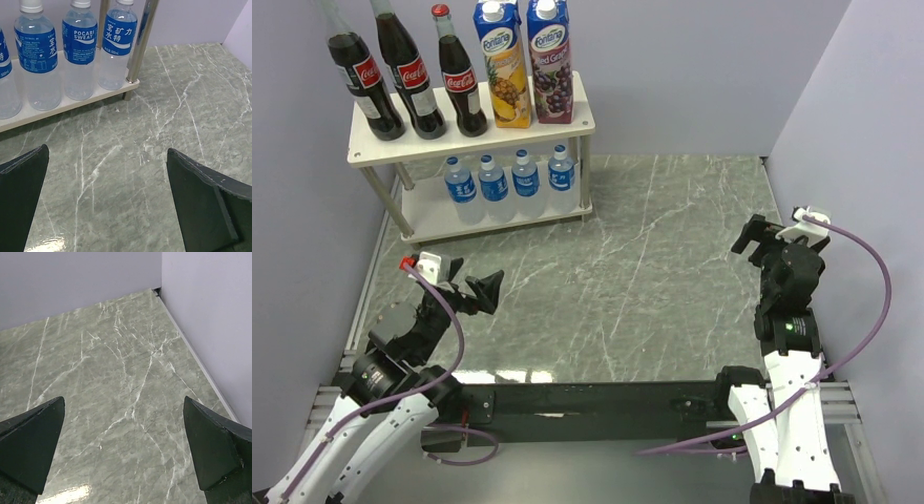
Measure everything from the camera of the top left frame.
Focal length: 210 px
pixel x=223, y=79 to the silver shelf leg at x=139, y=42 dist (meters) = 0.43
the silver shelf leg at x=139, y=42 depth (from camera) (meters) = 0.44
nearest pick (pixel x=72, y=205, pixel x=223, y=79) = pixel x=72, y=205
depth reading for pixel x=57, y=146 (meters) = 0.44
